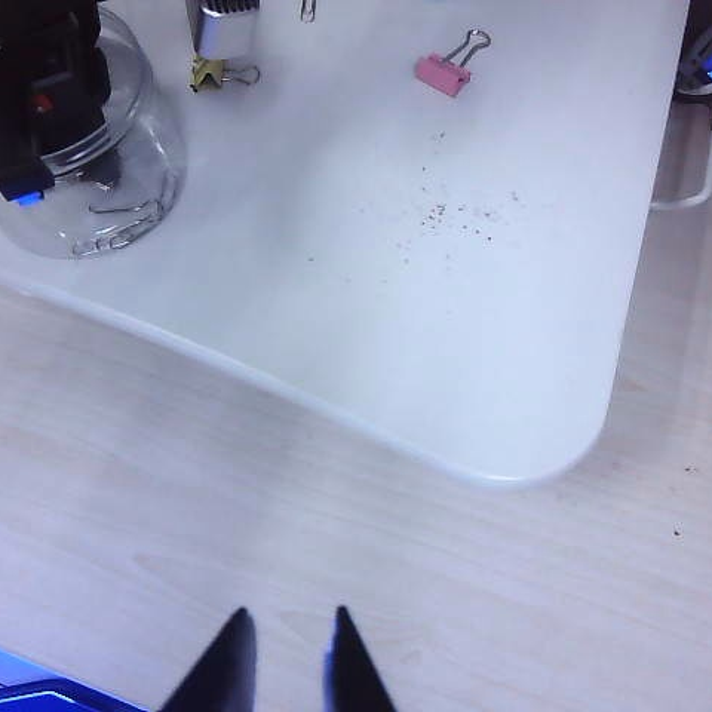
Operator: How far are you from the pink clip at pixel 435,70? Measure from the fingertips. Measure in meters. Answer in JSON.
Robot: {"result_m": 0.330}
